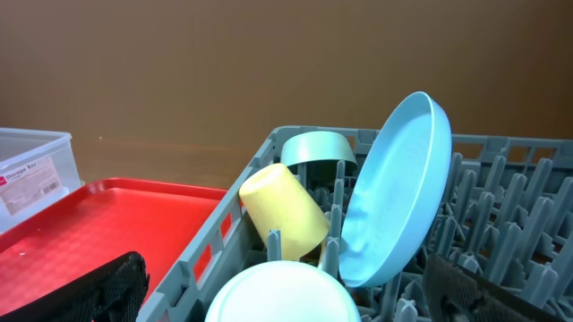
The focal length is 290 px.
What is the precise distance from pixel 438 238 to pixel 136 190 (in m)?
0.47

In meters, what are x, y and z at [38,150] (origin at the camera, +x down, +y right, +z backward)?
(-0.014, -0.352, -0.414)

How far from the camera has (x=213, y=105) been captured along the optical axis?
25.48 inches

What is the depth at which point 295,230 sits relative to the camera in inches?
11.14

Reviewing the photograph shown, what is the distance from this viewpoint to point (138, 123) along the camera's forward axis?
2.324 feet

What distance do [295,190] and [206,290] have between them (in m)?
0.12

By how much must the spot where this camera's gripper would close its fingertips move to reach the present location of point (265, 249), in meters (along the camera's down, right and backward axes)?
(0.073, -0.022, -0.253)

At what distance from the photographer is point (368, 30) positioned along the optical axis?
1.725 feet

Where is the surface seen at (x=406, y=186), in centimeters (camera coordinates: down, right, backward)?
(2.6, 12.2, -28.7)

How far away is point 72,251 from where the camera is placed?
36.8 centimetres

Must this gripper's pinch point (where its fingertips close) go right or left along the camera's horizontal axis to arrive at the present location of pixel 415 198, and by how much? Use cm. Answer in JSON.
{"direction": "right", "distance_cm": 8.4}

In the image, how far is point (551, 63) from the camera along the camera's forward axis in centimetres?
48.8

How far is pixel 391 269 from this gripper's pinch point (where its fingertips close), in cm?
13.4

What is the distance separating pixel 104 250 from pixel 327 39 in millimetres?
497

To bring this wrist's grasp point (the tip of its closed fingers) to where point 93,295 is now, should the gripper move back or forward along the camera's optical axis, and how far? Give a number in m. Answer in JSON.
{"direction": "back", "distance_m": 0.025}

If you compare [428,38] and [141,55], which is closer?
[428,38]

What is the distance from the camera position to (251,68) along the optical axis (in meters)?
0.60

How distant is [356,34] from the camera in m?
0.53

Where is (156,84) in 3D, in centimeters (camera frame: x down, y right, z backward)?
(-17.2, -29.0, -65.7)

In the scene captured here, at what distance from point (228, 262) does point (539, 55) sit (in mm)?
597

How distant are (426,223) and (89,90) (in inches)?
31.16

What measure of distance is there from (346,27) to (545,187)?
1.321 feet

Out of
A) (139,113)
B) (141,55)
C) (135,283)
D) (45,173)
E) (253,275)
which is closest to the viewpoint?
(135,283)

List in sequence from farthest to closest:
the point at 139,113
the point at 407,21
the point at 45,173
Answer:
1. the point at 139,113
2. the point at 407,21
3. the point at 45,173

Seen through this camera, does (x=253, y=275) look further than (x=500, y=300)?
Yes

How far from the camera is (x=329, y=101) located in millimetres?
592

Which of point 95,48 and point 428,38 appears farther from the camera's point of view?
point 95,48
